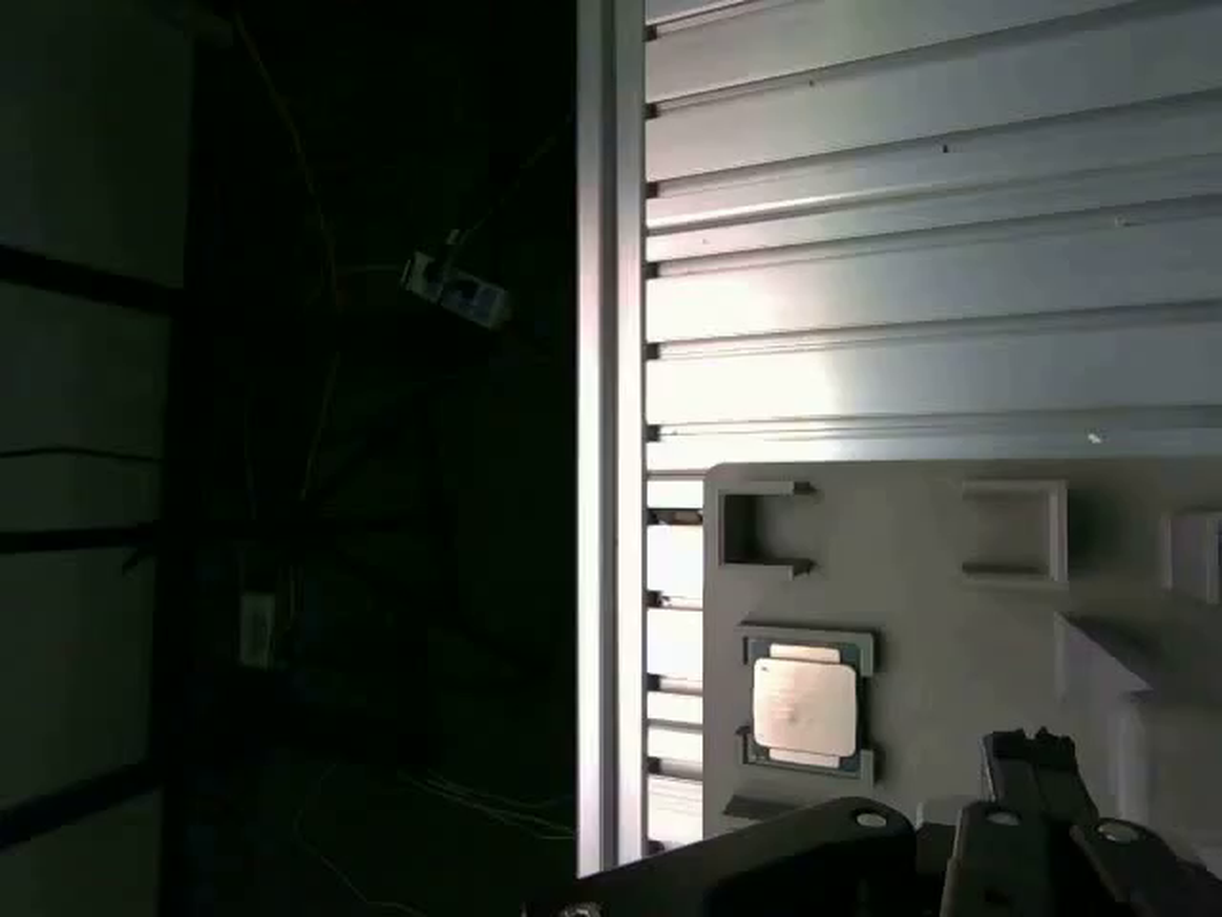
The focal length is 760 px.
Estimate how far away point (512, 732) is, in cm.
141.8
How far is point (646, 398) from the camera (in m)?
0.375
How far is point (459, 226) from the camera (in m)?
1.515
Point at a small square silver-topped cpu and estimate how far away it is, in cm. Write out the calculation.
Pixel: (804, 702)
Edge pixels: (753, 703), (856, 712)
Size in the image = sqrt((856 - 753)^2 + (712 - 703)^2) = 103 px
Real size ≈ 4.3 cm
Distance from the camera = focal length * real size / size in the image = 760 * 4.3 / 103 = 31.7 cm
